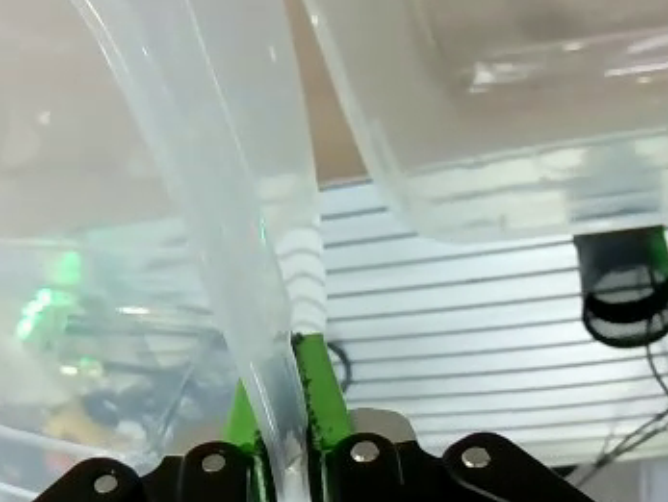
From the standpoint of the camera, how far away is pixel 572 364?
674mm

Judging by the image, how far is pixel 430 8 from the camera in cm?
34.9

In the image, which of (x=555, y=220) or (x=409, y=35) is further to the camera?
(x=409, y=35)

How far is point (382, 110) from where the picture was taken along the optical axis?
29.2 cm

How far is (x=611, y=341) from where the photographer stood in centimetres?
52.4

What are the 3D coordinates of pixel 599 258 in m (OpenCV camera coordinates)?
(0.212, 0.007, 0.533)

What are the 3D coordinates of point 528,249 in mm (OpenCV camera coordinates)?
(172, -1, 605)

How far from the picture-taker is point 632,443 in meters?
0.725

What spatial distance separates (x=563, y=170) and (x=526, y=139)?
0.030 meters

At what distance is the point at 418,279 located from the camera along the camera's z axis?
0.649 meters

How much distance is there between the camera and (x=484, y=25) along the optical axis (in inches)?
13.72

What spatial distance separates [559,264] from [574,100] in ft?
0.888

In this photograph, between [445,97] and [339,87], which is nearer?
[339,87]

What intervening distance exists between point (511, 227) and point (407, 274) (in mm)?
339

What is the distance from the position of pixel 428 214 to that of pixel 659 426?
0.540 metres

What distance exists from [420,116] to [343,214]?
0.238 m

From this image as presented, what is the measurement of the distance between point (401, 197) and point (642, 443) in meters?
0.574

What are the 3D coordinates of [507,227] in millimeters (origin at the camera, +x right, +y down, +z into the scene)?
(78, -10, 310)

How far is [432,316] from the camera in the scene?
0.671 m

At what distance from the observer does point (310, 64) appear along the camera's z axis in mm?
382
